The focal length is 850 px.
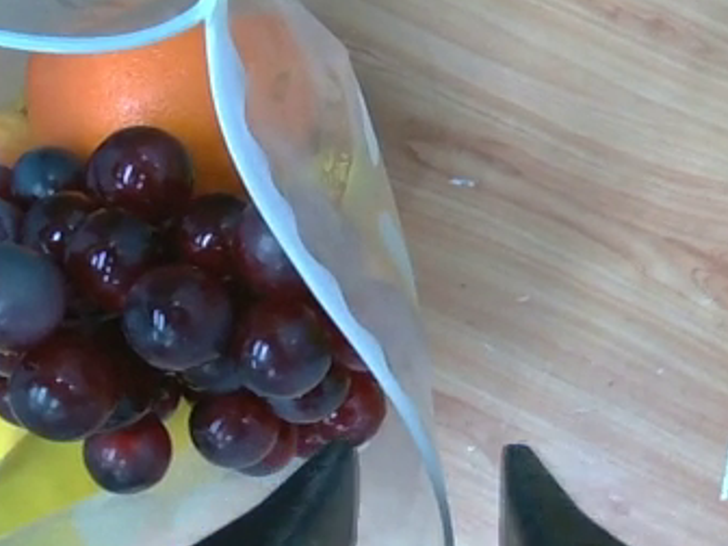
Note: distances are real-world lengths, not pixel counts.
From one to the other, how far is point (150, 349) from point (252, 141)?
0.211 ft

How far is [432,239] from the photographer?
1.108 ft

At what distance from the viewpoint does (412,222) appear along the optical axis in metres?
0.339

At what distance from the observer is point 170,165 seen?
18.7 cm

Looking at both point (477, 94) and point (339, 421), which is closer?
point (339, 421)

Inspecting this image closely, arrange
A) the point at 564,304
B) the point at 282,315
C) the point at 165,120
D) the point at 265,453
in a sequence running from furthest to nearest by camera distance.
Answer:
the point at 564,304 > the point at 165,120 > the point at 265,453 > the point at 282,315

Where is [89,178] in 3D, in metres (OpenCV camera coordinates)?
(-0.058, -0.020, 0.192)

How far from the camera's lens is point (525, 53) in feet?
1.118

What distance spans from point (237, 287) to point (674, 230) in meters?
0.214

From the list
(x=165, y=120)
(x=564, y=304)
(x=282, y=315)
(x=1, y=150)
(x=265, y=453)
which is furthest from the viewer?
(x=564, y=304)

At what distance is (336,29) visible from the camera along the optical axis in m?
0.348

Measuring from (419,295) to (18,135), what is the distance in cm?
15.3

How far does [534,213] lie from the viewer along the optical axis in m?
0.334

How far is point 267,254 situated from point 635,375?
0.205 metres

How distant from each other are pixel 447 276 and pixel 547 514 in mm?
233

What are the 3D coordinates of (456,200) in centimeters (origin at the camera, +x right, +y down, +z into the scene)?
(3.7, -2.8, 33.8)

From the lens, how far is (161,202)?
0.186 meters

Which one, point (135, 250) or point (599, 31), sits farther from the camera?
point (599, 31)

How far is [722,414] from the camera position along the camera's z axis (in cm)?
31.9

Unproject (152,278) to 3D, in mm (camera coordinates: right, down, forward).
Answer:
(-40, 1, 168)

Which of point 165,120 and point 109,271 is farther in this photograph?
point 165,120

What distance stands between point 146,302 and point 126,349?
0.071 feet

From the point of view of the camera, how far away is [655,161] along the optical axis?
0.331 meters
